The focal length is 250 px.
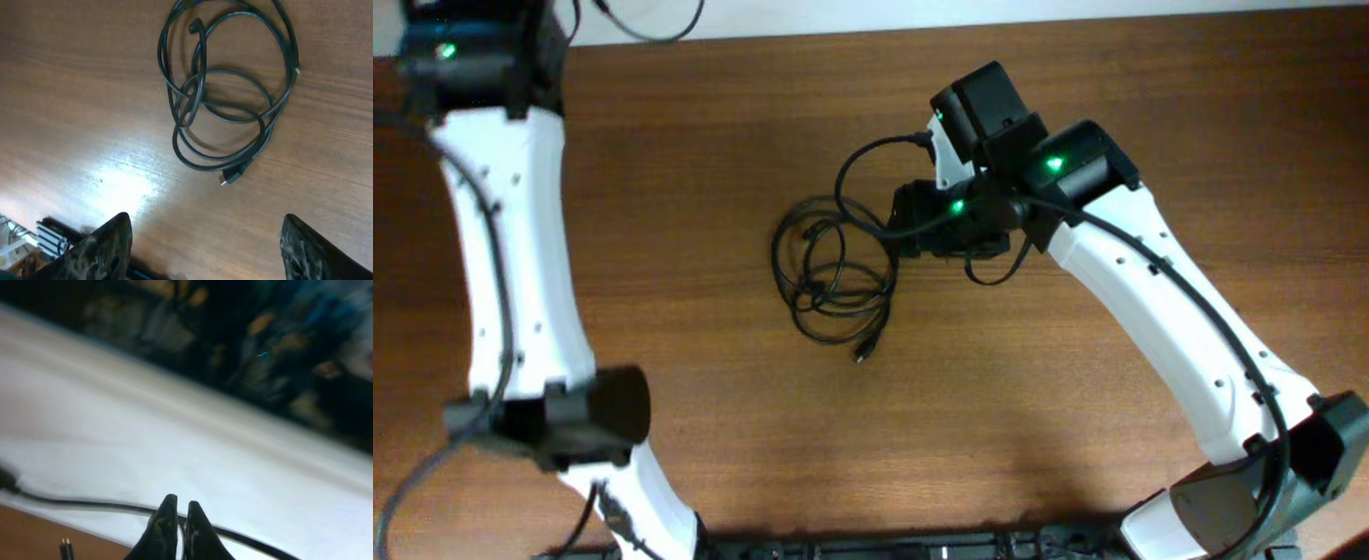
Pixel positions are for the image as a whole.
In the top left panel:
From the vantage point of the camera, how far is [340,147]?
26.0 centimetres

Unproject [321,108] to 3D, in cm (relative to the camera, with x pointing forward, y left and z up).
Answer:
(26.2, -14.6, 3.3)

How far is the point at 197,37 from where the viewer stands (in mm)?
321

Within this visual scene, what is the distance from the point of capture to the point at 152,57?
0.360 m

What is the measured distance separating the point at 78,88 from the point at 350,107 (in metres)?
0.410

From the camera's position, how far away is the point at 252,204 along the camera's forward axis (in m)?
0.324

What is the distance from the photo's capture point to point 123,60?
1.270 ft

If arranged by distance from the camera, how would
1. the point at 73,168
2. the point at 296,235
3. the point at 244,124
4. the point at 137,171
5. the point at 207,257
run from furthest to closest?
1. the point at 73,168
2. the point at 137,171
3. the point at 207,257
4. the point at 244,124
5. the point at 296,235

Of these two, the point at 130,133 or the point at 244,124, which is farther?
the point at 130,133

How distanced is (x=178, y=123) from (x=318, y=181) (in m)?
0.192

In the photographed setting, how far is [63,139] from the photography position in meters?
0.494

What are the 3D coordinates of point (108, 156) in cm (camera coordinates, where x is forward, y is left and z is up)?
(44.1, 13.2, -2.9)

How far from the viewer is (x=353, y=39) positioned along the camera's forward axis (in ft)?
0.775

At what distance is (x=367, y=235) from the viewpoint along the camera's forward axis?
0.260m

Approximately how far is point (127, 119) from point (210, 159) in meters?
0.152

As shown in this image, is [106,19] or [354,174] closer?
[354,174]

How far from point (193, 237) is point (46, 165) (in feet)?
1.140
